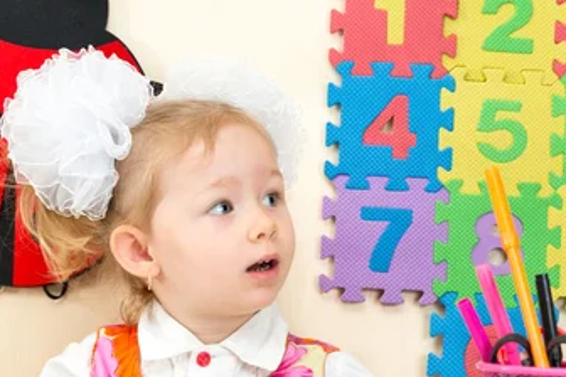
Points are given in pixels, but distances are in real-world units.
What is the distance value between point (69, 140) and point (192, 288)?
0.65ft

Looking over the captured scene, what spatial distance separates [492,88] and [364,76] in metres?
0.16

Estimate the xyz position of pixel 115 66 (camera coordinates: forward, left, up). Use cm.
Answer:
(109, 18, 13)

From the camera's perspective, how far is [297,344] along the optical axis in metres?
1.13

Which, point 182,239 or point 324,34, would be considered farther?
point 324,34

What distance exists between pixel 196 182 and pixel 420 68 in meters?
0.33

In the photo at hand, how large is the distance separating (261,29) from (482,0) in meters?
0.27

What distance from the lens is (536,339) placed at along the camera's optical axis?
0.76m

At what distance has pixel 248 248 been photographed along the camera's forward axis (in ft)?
3.40

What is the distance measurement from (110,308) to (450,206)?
430 mm

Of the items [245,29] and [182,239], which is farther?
[245,29]

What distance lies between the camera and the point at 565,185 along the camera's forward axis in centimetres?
119

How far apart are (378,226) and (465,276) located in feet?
0.40

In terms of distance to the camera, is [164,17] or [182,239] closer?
[182,239]

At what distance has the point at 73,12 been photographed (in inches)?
48.2

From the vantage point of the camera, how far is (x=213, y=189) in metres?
1.05

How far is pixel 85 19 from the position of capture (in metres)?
1.22

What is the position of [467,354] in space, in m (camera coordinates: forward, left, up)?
(1.17, -0.22, -0.20)

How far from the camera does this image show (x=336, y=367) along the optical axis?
1.12 meters

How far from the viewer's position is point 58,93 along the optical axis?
1047 mm

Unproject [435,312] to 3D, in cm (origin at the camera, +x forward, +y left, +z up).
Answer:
(119, -18, -15)
